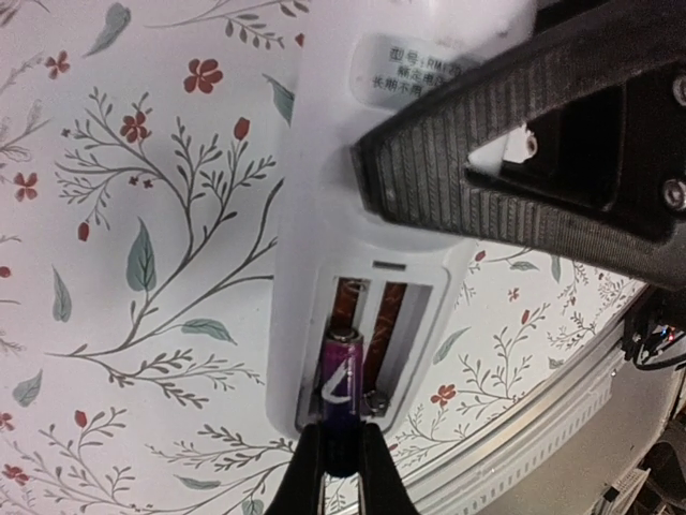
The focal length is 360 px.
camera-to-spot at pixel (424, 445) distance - 9.0 inches
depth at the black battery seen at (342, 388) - 3.4 inches
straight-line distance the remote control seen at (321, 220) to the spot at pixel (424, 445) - 8.8 inches
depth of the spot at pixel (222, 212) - 6.0 inches
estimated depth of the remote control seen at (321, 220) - 2.6 inches
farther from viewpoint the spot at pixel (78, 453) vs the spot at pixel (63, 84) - The spot at pixel (78, 453)
